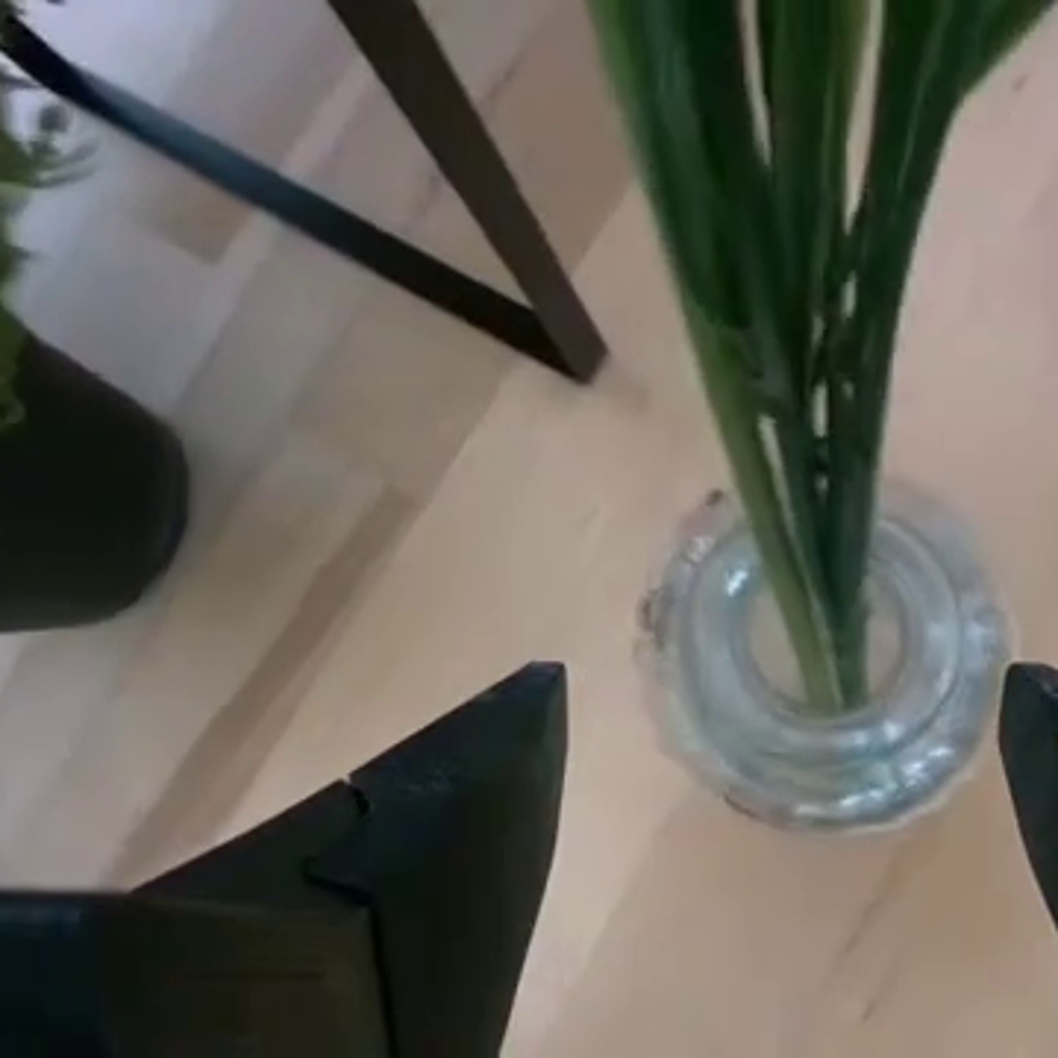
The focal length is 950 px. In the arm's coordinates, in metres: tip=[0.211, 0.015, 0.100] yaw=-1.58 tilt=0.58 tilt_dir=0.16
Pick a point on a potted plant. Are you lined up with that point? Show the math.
Potted plant: at (830, 747)
Going straight down, the gripper lands at: (767, 726)
Error right in the picture ~ 0.009 m
Error up in the picture ~ -0.005 m
Picture right, in the arm's axes = (cos(yaw), sin(yaw)) = (cos(-1.58), sin(-1.58)) = (-0.009, -1.000)
Picture up, in the arm's axes = (-sin(yaw), cos(yaw)) = (1.000, -0.009)
Move = error right * picture right + error up * picture up = 0.009 * (-0.009, -1.000) + (-0.005) * (1.000, -0.009) = (-0.005, -0.009) m
Target = tip + move = (0.211, 0.015) + (-0.005, -0.009) = (0.206, 0.006) m
Length of the move = sqrt((-0.005)**2 + (-0.009)**2) = 0.010 m
Lined up (within 0.02 m)? 0.010 < 0.02, so yes
